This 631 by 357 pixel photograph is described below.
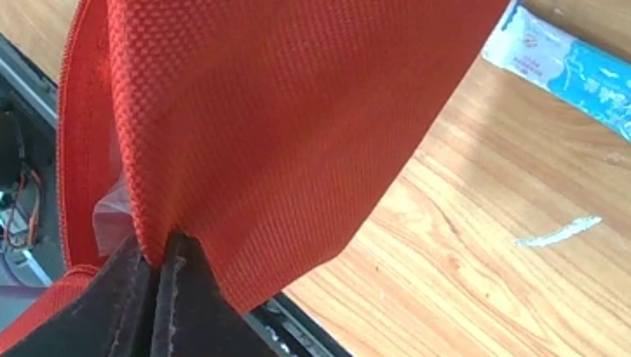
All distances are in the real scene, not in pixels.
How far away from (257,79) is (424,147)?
206 millimetres

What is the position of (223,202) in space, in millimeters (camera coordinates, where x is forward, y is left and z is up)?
(144, 18, -5)

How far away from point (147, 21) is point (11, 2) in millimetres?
466

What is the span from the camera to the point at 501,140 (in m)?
0.302

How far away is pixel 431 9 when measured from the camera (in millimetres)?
155

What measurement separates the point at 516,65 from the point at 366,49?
0.511 feet

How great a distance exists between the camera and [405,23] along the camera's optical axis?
150 mm

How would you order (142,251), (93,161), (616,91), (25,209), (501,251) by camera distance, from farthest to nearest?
(25,209) > (501,251) > (616,91) > (93,161) > (142,251)

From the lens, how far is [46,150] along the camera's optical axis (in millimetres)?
495

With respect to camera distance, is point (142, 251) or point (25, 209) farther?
point (25, 209)

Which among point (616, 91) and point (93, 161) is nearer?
point (93, 161)

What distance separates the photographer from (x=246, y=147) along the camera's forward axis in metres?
0.136

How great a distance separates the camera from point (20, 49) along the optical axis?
51.8 centimetres

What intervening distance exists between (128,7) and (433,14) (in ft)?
0.269

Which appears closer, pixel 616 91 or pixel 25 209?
pixel 616 91

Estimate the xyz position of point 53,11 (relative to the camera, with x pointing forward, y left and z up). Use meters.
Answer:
(0.474, 0.174, 0.112)

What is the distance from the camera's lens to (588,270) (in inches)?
11.48

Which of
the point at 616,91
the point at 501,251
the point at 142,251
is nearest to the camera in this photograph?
the point at 142,251

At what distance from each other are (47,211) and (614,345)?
0.371m

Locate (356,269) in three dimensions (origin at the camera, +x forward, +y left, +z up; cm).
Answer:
(35.7, -1.7, -4.2)

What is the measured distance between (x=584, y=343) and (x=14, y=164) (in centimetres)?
37.6

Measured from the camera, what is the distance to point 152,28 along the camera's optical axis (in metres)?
0.095

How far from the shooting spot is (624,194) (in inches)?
10.97
